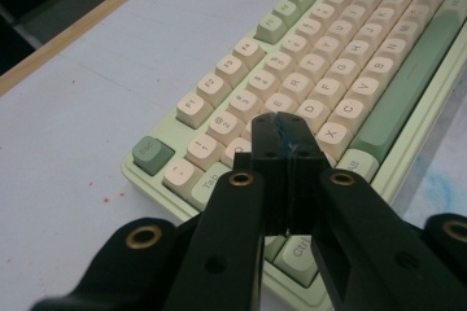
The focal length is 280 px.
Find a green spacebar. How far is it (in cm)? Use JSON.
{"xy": [376, 136], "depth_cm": 14.3}
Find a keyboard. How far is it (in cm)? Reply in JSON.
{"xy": [347, 62], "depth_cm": 17.3}
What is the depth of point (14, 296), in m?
0.170
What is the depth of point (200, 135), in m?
0.161
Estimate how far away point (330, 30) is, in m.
0.191
